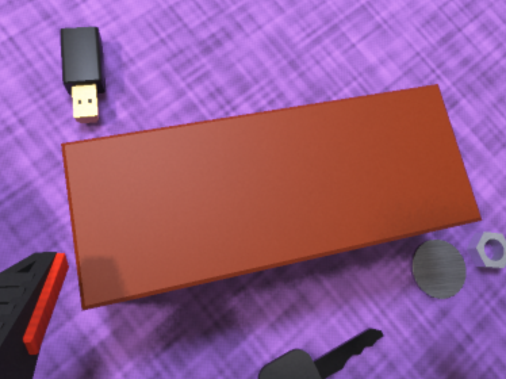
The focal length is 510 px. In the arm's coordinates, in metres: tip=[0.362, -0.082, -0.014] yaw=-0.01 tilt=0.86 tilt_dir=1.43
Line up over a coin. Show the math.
Coin: at (439, 268)
Where the gripper would land, going straight down: (271, 256)
Gap right in the picture ≈ 0.074 m
Gap up in the picture ≈ -0.003 m
Picture right, in the arm's axes = (cos(yaw), sin(yaw)) = (cos(-0.01), sin(-0.01)) = (1.000, -0.010)
Picture up, in the arm's axes = (-sin(yaw), cos(yaw)) = (0.010, 1.000)
Move = gap right * picture right + gap up * picture up = 0.074 * (1.000, -0.010) + (-0.003) * (0.010, 1.000) = (0.074, -0.004) m
Goal = tip + move = (0.362, -0.082) + (0.074, -0.004) = (0.436, -0.086) m
Distance to move = sqrt(0.074^2 + (-0.004)^2) = 0.074 m
Already lined up (within 0.02 m)? 0.074 >= 0.02, so no
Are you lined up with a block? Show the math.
Block: at (260, 191)
Where the gripper would land, going straight down: (271, 256)
Gap right in the picture ≈ -0.002 m
Gap up in the picture ≈ 0.018 m
Picture right, in the arm's axes = (cos(yaw), sin(yaw)) = (cos(-0.01), sin(-0.01)) = (1.000, -0.010)
Picture up, in the arm's axes = (-sin(yaw), cos(yaw)) = (0.010, 1.000)
Move = gap right * picture right + gap up * picture up = -0.002 * (1.000, -0.010) + 0.018 * (0.010, 1.000) = (-0.002, 0.018) m
Goal = tip + move = (0.362, -0.082) + (-0.002, 0.018) = (0.360, -0.064) m
Distance to move = sqrt((-0.002)^2 + 0.018^2) = 0.018 m
Lined up (within 0.02 m)? 0.018 < 0.02, so yes
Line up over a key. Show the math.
Key: at (309, 370)
Where the gripper would land, going straight down: (271, 256)
Gap right in the picture ≈ 0.021 m
Gap up in the picture ≈ -0.036 m
Picture right, in the arm's axes = (cos(yaw), sin(yaw)) = (cos(-0.01), sin(-0.01)) = (1.000, -0.010)
Picture up, in the arm's axes = (-sin(yaw), cos(yaw)) = (0.010, 1.000)
Move = gap right * picture right + gap up * picture up = 0.021 * (1.000, -0.010) + (-0.036) * (0.010, 1.000) = (0.021, -0.036) m
Goal = tip + move = (0.362, -0.082) + (0.021, -0.036) = (0.383, -0.118) m
Distance to move = sqrt(0.021^2 + (-0.036)^2) = 0.042 m
Already lined up (within 0.02 m)? 0.042 >= 0.02, so no
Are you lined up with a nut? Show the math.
Nut: at (497, 249)
Where the gripper would land, going straight down: (271, 256)
Gap right in the picture ≈ 0.099 m
Gap up in the picture ≈ 0.003 m
Picture right, in the arm's axes = (cos(yaw), sin(yaw)) = (cos(-0.01), sin(-0.01)) = (1.000, -0.010)
Picture up, in the arm's axes = (-sin(yaw), cos(yaw)) = (0.010, 1.000)
Move = gap right * picture right + gap up * picture up = 0.099 * (1.000, -0.010) + 0.003 * (0.010, 1.000) = (0.099, 0.002) m
Goal = tip + move = (0.362, -0.082) + (0.099, 0.002) = (0.461, -0.080) m
Distance to move = sqrt(0.099^2 + 0.002^2) = 0.099 m
Lined up (within 0.02 m)? 0.099 >= 0.02, so no
